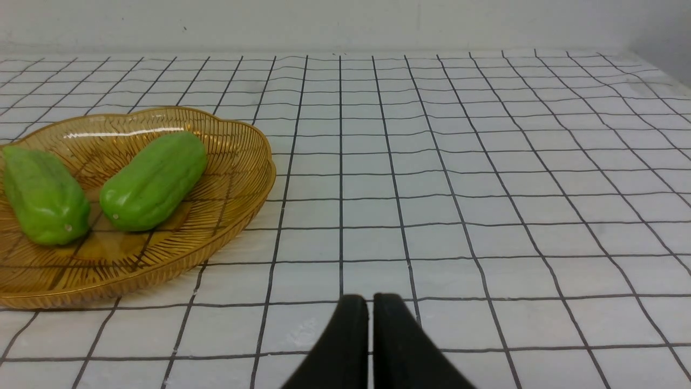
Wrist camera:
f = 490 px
Of the surface at 562,158 and the surface at 543,217, the one nearer the lens is the surface at 543,217.
The depth gap between the surface at 522,323 and the farther surface at 583,222 is 8 centimeters.
The z-distance from the camera to the amber plate @ 237,179 is 43 centimeters.
